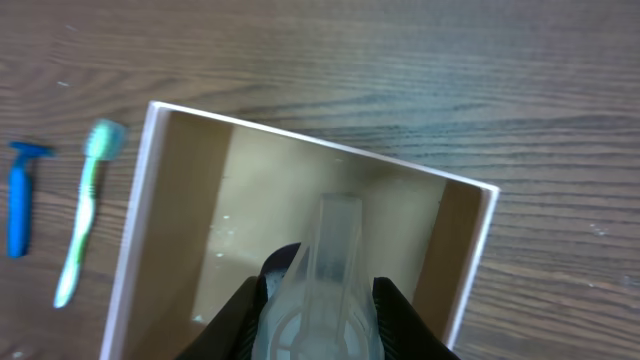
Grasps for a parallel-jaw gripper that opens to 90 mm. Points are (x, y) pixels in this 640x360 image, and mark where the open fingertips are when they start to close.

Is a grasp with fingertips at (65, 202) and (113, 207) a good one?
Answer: Yes

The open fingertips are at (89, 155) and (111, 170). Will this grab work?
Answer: Yes

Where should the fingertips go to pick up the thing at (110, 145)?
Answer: [[76, 203], [103, 217]]

